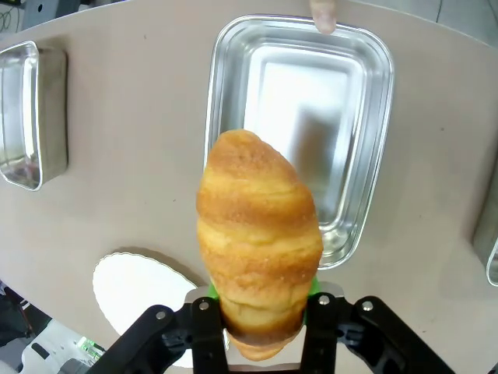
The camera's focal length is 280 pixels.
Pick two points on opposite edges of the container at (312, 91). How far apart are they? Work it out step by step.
Real size ~ 12.9 cm
Edges: (206, 125), (381, 155)
Apparent size = sqrt((381 - 206)**2 + (155 - 125)**2) = 178 px
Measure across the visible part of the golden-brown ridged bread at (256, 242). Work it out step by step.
Real size ~ 4.5 cm
Edges: (201, 255), (318, 229)
Apparent size = sqrt((318 - 201)**2 + (255 - 229)**2) = 120 px
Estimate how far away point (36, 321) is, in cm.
157.2
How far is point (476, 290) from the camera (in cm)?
24.6
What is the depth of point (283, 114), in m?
0.24
